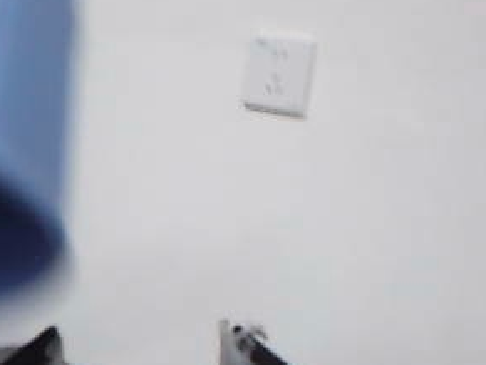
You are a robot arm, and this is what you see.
Please work out how wide the socket is. Measure in millimetres.
84

The socket is how far from the camera (millimetres)?
894

